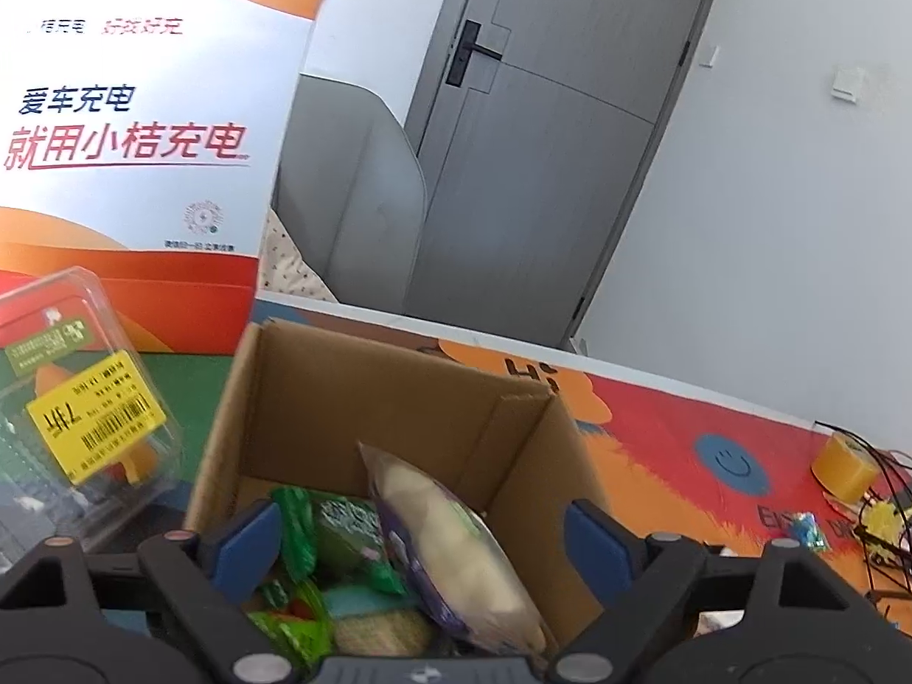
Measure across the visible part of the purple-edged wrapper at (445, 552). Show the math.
Actual size ~ 4.0 cm
Opposite edges: (406, 578), (485, 527)
Apparent size = sqrt((485 - 406)**2 + (578 - 527)**2) = 94 px
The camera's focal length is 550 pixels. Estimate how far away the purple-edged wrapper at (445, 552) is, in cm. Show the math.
Distance = focal length * actual size / apparent size = 550 * 4.0 / 94 = 23.4 cm
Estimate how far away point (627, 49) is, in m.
1.55
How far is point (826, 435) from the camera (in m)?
0.61
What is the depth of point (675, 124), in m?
1.64
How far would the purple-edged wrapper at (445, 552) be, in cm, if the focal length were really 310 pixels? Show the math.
Distance = focal length * actual size / apparent size = 310 * 4.0 / 94 = 13.2 cm
